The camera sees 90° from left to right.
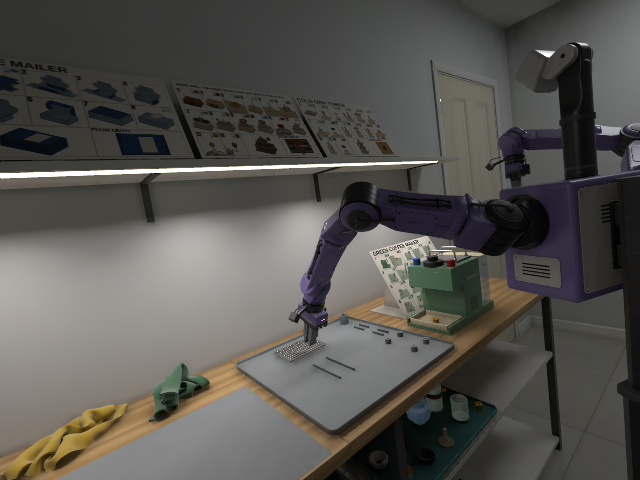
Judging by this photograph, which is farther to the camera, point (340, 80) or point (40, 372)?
point (340, 80)

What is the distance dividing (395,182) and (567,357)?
1838 millimetres

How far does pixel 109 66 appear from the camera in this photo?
899 mm

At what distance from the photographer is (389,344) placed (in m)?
1.034

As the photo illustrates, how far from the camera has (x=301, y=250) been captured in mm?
1300

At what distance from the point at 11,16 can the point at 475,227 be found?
1.187m

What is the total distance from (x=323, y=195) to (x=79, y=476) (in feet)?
3.645

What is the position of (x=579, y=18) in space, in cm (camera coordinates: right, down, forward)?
(181.2, -154.6, 223.3)

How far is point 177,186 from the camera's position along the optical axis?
39.64 inches

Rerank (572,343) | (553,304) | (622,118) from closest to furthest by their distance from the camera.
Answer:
(622,118) < (572,343) < (553,304)

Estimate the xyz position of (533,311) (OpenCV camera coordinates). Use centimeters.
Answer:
(185.2, 62.0, 277.4)

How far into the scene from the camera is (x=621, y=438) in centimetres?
151.1

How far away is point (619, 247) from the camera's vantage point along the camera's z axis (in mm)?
644

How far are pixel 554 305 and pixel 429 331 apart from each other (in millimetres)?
2207

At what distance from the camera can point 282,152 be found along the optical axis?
1016mm

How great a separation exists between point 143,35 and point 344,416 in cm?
118.4

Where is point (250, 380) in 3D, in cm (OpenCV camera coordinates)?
(-20.4, 41.3, 94.1)

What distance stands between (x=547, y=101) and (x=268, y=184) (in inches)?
96.58

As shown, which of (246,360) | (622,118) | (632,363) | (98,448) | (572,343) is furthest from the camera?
(572,343)

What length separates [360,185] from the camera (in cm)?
70.5

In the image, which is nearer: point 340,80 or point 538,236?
point 538,236

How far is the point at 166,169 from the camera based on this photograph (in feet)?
2.595

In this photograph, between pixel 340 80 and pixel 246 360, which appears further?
pixel 340 80
